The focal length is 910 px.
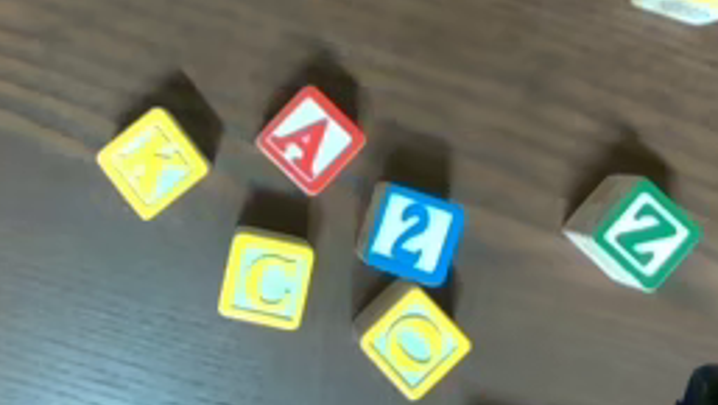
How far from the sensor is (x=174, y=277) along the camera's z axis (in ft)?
1.159

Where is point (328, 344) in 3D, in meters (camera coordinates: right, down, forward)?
(-0.013, 0.054, 0.362)

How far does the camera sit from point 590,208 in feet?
1.186

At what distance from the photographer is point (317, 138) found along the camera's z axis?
32.7 centimetres

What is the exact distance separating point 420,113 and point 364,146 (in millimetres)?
26

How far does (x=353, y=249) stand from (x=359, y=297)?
0.061 feet

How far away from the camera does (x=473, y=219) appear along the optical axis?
367mm

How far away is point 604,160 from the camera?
37.2 centimetres

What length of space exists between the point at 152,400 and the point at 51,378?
40 millimetres

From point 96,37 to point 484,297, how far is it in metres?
0.182

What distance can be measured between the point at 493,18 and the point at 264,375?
0.166 metres

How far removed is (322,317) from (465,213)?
6.8 cm

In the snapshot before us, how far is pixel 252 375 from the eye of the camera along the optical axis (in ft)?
1.179

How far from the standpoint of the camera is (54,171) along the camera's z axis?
1.131ft

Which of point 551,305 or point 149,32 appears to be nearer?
point 149,32

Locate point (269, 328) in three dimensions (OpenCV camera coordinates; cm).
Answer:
(-3.6, 4.8, 35.9)

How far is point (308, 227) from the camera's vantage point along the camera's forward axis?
14.12 inches

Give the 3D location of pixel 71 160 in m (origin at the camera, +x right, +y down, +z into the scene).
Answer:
(-0.113, -0.016, 0.345)

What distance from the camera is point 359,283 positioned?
0.362 meters
